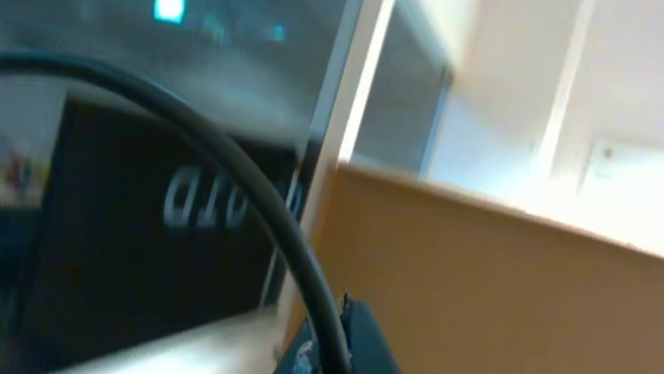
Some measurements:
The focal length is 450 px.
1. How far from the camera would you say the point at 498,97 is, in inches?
84.0 inches
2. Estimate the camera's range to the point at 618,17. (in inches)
78.2 inches
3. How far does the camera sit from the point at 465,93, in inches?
85.9 inches
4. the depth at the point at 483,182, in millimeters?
2174 millimeters
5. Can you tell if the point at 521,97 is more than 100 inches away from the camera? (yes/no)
no
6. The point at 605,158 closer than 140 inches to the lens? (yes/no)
yes
